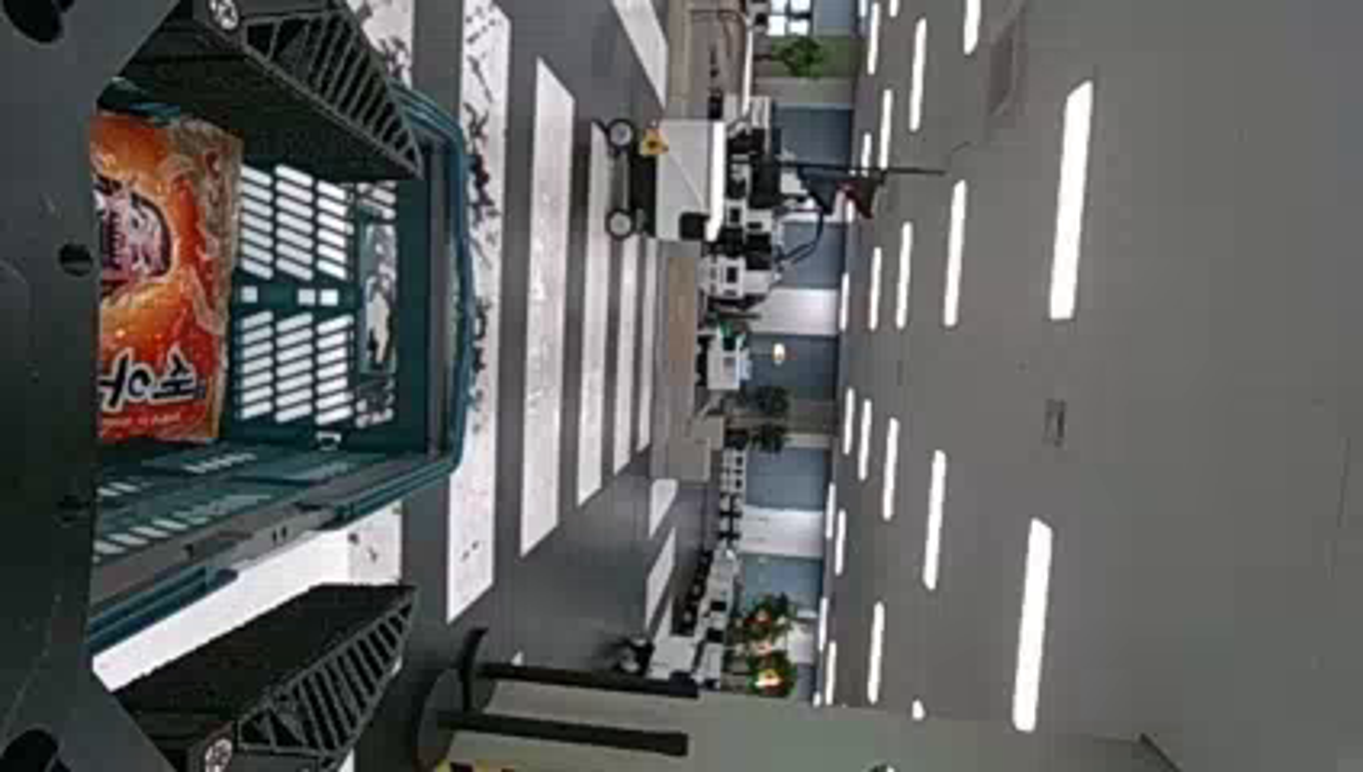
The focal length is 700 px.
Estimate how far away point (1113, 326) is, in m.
3.302
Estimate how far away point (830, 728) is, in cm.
280.3
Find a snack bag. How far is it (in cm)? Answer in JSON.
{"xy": [168, 168], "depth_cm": 32.3}
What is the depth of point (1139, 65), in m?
3.232
